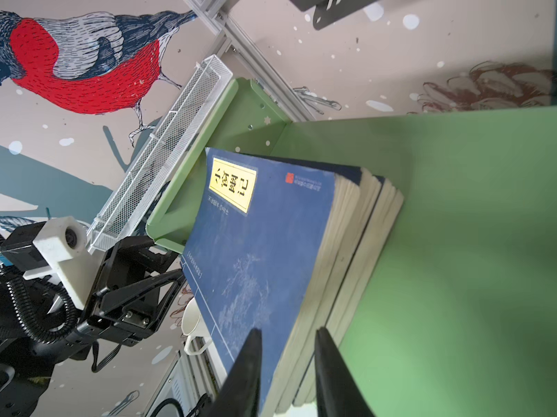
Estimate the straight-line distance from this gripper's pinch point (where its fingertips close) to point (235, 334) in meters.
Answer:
0.068

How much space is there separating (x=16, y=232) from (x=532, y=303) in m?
0.362

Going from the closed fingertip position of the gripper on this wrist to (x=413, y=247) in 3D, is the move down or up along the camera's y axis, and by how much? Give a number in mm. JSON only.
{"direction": "up", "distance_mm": 27}

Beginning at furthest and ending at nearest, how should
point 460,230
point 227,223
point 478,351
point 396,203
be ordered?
point 227,223, point 396,203, point 460,230, point 478,351

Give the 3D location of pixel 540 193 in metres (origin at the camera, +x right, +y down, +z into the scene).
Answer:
(0.123, -0.007, 0.104)

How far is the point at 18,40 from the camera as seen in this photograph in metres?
0.438

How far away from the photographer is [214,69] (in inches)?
21.70

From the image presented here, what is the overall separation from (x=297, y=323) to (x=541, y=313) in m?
0.100

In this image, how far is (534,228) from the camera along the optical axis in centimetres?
10.1

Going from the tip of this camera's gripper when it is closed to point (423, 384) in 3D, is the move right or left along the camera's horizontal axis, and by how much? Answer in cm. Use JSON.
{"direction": "right", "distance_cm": 6.5}

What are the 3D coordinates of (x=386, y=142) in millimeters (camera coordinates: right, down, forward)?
(85, -48, 180)

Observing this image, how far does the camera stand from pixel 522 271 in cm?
9.9

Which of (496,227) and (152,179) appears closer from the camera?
(496,227)

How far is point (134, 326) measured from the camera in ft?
0.841

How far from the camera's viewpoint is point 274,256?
0.138 meters

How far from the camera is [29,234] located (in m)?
0.216

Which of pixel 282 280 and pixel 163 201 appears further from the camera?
pixel 163 201

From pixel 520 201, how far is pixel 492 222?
1.5 cm

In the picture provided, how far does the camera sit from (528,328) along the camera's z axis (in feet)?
0.300

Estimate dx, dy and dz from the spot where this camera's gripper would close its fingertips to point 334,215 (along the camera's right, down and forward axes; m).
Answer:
(0.024, -0.046, 0.018)

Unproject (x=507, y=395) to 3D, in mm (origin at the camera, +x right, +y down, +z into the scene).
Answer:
(89, 68, 89)

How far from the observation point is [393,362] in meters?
0.120

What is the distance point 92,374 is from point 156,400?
19.8cm

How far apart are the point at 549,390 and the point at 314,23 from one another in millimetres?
313

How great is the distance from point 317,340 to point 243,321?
0.074 m

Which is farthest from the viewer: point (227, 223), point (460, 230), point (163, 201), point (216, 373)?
point (216, 373)

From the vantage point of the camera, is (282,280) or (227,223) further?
(227,223)
